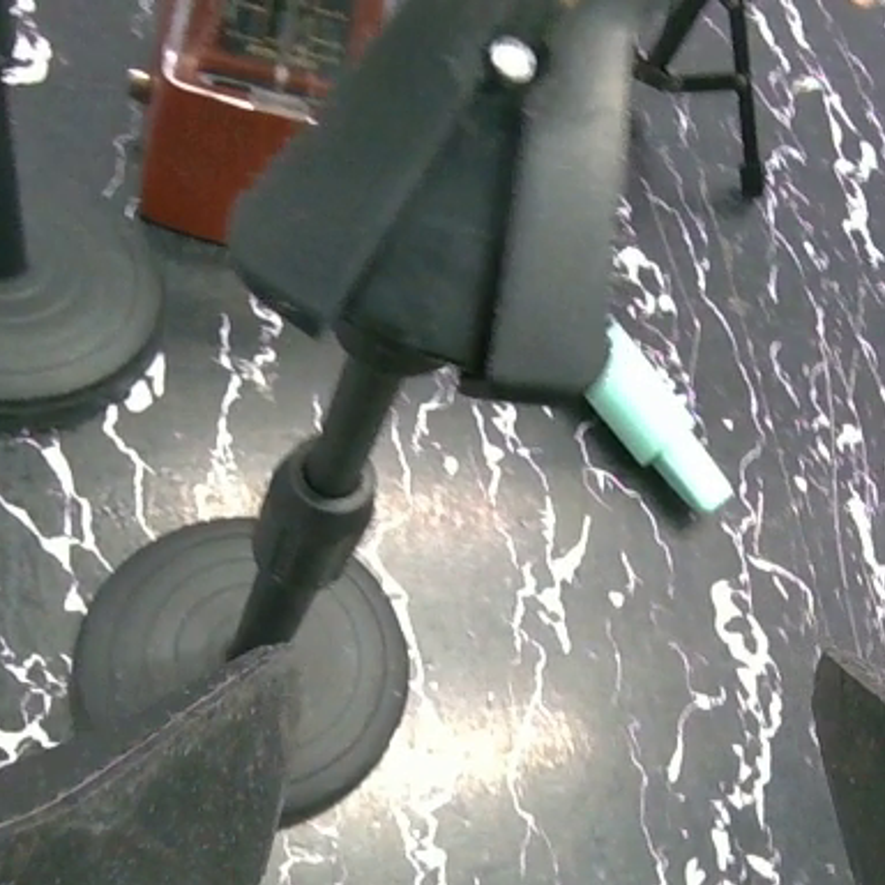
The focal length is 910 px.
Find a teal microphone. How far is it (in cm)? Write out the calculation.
Location: (660, 443)
Endpoints: (626, 446), (677, 403)
Apparent size = √((677 − 626)² + (446 − 403)²) = 67 px
True size ≈ 3.0 cm
Depth = focal length × true size / apparent size = 910 × 3.0 / 67 = 40.7 cm
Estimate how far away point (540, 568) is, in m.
0.381
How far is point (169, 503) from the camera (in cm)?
32.7
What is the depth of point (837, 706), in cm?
13.8
